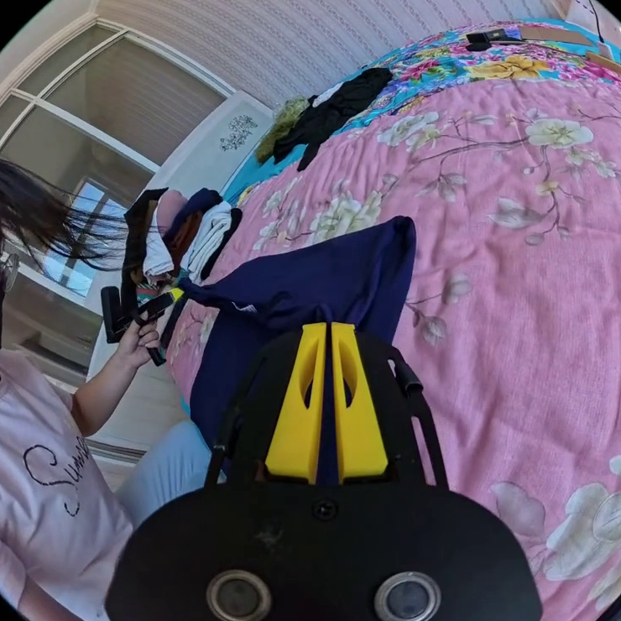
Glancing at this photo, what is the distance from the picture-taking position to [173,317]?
0.969 meters

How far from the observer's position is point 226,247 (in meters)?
0.826

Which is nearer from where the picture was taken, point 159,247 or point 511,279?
point 511,279

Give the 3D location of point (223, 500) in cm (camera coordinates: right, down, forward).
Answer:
(-2.2, 4.5, 4.3)

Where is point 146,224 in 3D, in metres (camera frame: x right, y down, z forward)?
(-0.612, -0.325, 0.729)

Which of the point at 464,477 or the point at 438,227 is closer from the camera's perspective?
the point at 464,477

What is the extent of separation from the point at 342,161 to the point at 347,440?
55.7 cm

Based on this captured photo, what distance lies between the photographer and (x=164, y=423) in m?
1.480

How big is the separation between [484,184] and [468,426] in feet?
0.872

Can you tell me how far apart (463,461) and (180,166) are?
1.895 m

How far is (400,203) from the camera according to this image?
0.297 metres

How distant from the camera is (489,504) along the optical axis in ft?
0.324

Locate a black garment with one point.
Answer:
(332, 107)

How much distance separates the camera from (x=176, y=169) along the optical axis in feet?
4.247

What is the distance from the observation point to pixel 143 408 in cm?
138.3

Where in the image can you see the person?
(7, 434)

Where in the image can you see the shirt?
[316,279]

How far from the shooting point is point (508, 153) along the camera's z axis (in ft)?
0.637

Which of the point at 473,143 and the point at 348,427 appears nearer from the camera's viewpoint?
the point at 348,427

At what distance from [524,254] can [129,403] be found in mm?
2020
